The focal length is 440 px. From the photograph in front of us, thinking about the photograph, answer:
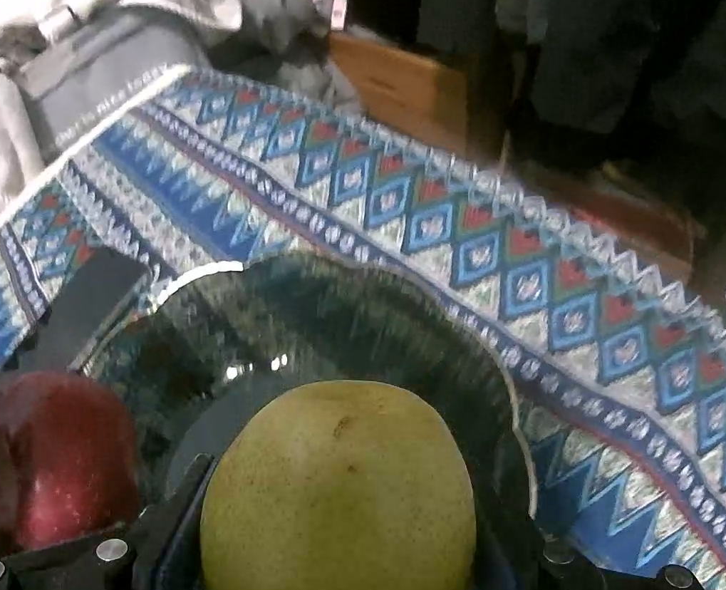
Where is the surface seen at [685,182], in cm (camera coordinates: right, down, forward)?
(49.5, -19.1, 53.1)

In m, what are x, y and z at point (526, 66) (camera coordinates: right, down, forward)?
(0.197, -0.278, 0.452)

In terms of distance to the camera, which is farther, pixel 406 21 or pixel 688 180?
pixel 406 21

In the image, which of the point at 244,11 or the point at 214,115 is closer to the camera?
the point at 214,115

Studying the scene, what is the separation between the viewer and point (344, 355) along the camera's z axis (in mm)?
237

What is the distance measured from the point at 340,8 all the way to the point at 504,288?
0.77 metres

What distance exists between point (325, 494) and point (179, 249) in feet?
0.96

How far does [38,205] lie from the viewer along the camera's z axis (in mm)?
362

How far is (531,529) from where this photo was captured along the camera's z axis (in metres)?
0.08

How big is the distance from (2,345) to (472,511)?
0.39 m

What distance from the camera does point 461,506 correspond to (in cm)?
7.9

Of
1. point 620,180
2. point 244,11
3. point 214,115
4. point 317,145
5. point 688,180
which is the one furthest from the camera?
point 620,180

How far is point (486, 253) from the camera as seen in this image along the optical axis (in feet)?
0.86

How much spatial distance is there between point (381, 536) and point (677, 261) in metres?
0.61

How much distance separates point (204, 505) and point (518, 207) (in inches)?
9.94

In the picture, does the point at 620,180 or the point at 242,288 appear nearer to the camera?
the point at 242,288

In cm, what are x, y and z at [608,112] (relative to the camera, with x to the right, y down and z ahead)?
(25.1, -19.5, 37.4)

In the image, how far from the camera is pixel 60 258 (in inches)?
12.97

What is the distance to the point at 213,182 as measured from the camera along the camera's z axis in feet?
1.11

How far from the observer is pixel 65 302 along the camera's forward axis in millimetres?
295

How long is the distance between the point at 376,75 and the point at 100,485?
813mm

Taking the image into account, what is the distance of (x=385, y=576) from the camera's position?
0.07 metres

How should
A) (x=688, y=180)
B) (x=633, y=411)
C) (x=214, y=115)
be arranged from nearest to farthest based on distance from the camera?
(x=633, y=411), (x=214, y=115), (x=688, y=180)
